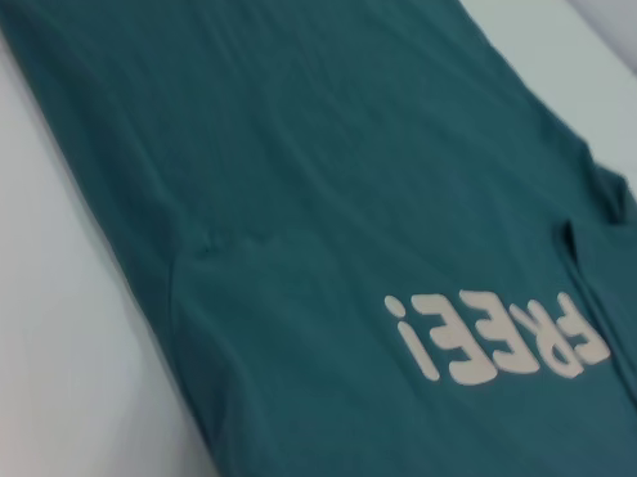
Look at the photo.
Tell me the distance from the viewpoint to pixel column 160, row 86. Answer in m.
About 0.414 m

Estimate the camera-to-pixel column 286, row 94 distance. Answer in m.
About 0.485 m

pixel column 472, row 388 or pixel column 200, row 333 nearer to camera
Pixel column 200, row 333

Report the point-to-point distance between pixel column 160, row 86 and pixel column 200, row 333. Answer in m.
About 0.170 m

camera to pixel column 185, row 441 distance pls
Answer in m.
About 0.279 m

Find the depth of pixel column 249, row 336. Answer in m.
About 0.317 m

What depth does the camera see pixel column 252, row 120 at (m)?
About 0.443 m

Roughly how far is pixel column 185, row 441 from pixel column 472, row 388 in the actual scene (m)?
About 0.162 m

